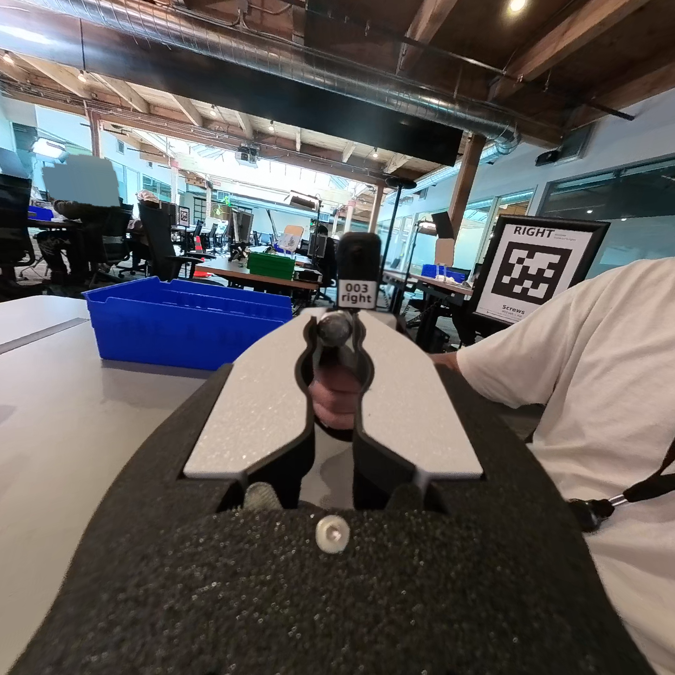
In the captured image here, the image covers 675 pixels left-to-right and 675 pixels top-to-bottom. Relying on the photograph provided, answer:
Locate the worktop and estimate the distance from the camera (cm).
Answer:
(65, 394), 34.1 cm

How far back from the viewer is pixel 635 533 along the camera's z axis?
0.282 meters

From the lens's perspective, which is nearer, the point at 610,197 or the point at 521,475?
the point at 521,475

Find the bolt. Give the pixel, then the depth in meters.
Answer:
[333, 326], 0.133 meters

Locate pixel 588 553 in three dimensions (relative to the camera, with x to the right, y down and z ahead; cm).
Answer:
(4.4, 3.8, 5.0)

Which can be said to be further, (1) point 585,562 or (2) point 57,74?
(2) point 57,74

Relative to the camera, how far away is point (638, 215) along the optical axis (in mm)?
3047

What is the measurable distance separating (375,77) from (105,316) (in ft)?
12.970

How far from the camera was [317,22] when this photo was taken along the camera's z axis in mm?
2897

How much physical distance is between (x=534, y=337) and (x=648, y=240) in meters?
4.050

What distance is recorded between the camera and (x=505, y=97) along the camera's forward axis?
3287 mm

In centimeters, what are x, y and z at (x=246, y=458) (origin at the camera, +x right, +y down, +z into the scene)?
(-2.1, 2.8, 6.5)

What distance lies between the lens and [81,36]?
311.3 centimetres

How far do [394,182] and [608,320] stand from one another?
14.106ft

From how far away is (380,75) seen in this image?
3101 millimetres

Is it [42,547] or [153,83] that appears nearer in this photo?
[42,547]

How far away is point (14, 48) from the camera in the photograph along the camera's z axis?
3.195 meters

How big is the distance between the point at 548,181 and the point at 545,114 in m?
0.771

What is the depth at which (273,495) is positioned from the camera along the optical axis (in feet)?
0.190
